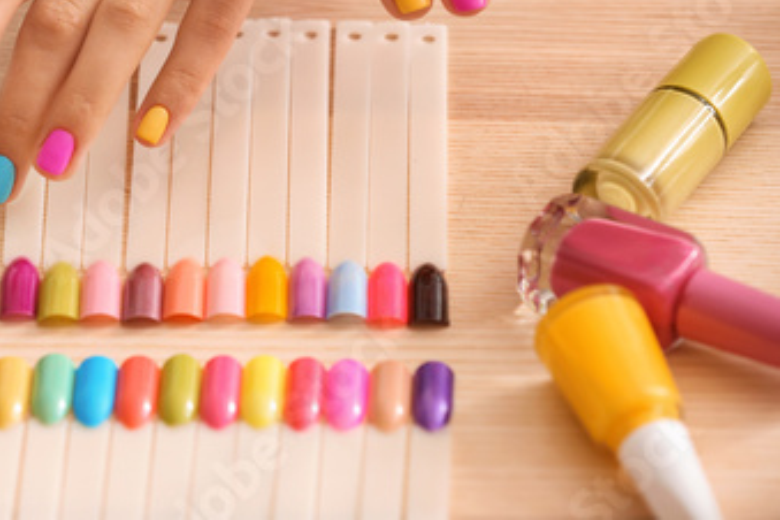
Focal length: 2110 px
How far from the camera would you say the row of nail samples at <222, 392> is? (in centimeters) No need to be exact.
59
I'd like the distance from the camera to the nail swatch palette at <254, 192>. (in centimeters) No need to be exact.
64
What distance separates the bottle cap at <725, 79> from the camera? (in centimeters) No need to be exact.
64
Estimate the camera's range to the spot at pixel <281, 247>. (in centimeters) No need to be exact.
63
